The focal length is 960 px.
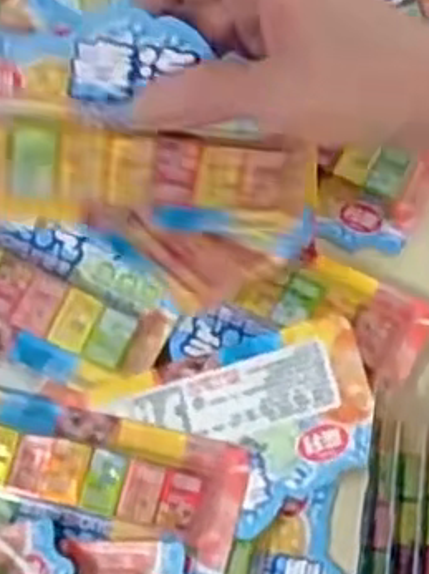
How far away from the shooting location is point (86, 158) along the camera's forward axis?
33.4 cm

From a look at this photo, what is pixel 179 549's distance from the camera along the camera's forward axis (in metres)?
0.392

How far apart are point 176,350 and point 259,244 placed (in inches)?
2.84

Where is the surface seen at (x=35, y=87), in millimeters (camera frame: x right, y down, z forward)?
(-60, -67, 325)

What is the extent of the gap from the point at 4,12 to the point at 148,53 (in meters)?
0.199

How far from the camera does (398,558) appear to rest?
1.152ft

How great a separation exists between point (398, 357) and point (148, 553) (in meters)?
0.133

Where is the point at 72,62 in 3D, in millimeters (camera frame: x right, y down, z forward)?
(-48, -76, 326)

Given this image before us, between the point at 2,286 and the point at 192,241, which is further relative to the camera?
the point at 2,286

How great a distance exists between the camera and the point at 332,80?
0.309 metres

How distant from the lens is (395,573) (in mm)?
349

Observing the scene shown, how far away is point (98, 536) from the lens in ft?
1.320

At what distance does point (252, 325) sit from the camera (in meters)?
0.426

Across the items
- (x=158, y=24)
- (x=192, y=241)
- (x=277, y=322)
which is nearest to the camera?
(x=158, y=24)

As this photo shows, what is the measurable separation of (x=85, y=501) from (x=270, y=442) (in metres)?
0.080

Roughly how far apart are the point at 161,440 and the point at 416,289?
0.133 metres

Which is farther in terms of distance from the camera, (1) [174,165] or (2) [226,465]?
(2) [226,465]

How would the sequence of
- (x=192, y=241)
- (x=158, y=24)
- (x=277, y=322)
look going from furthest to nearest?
(x=277, y=322) → (x=192, y=241) → (x=158, y=24)

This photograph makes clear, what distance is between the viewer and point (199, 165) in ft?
1.151

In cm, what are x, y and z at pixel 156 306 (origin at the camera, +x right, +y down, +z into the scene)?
(-2.6, 0.9, 43.1)

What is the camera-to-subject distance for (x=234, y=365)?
409 mm

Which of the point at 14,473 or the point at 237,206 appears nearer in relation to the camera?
the point at 237,206

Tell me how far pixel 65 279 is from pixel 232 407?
96mm
